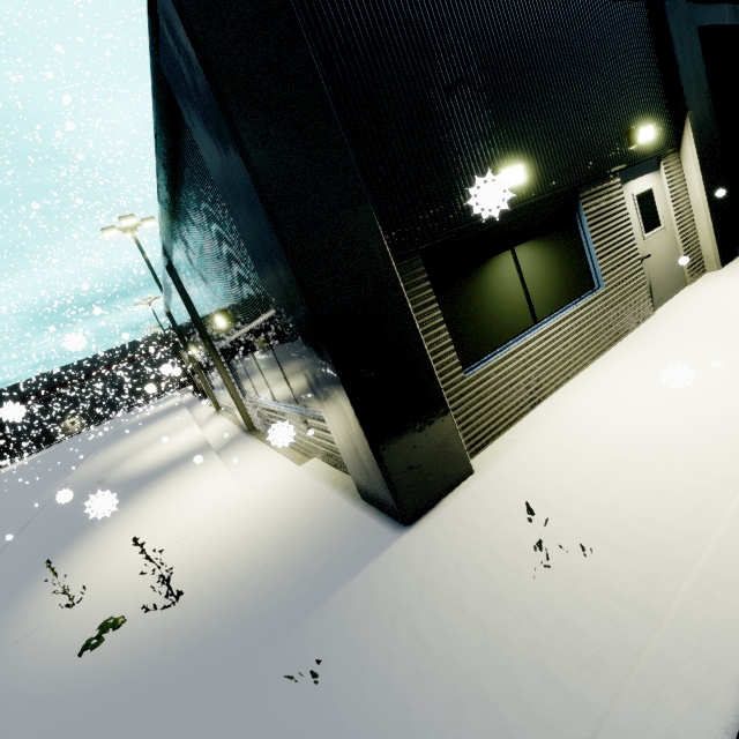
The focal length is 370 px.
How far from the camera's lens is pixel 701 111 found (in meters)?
6.79

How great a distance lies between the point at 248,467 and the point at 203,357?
26.6 feet

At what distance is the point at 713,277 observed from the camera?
267 inches

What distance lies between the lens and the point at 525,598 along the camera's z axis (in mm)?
2359

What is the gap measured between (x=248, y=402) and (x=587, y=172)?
8435 mm

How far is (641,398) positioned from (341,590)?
3608 mm

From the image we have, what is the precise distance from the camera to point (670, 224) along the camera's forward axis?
668 cm

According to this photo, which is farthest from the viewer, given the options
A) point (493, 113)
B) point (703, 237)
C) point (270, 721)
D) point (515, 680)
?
point (703, 237)

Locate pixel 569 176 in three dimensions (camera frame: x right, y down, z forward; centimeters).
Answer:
(281, -272, 519)

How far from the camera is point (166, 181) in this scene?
5.59 meters

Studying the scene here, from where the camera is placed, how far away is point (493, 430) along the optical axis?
4363mm

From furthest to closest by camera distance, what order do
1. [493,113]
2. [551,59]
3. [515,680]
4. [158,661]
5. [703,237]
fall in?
[703,237] → [551,59] → [493,113] → [158,661] → [515,680]

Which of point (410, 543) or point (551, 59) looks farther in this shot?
point (551, 59)

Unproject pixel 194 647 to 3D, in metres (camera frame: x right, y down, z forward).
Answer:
(-1.49, 2.36, 3.14)

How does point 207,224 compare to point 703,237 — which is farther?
point 703,237

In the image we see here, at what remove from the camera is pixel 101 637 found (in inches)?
148

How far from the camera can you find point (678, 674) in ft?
5.52

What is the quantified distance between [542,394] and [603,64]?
17.2 ft

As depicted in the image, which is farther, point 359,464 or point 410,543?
point 359,464

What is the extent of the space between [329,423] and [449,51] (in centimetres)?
439

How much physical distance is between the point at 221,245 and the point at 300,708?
5138 mm

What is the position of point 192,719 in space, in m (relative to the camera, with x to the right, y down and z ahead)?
(-1.20, 2.37, 2.49)

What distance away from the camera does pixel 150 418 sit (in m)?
27.8
